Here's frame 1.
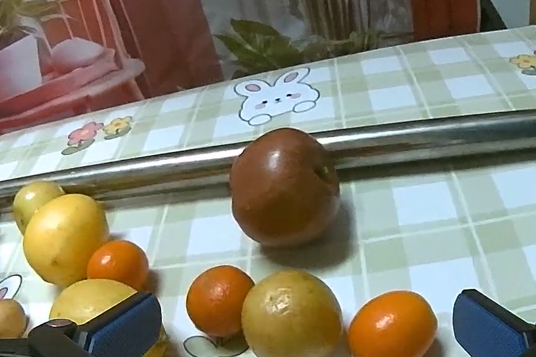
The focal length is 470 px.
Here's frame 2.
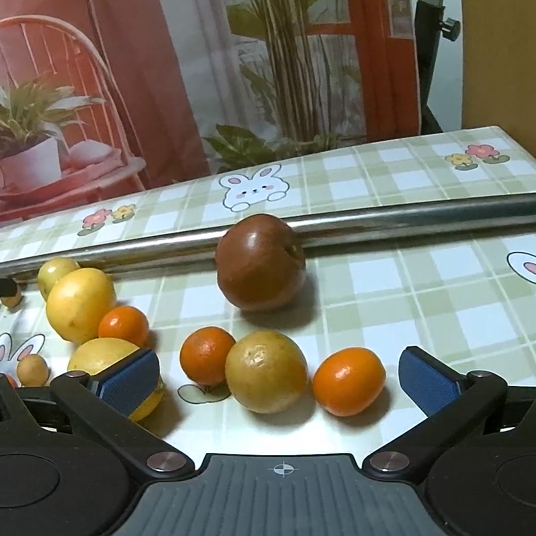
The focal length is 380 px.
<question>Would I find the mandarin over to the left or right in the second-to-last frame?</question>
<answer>right</answer>
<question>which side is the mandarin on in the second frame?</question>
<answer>right</answer>
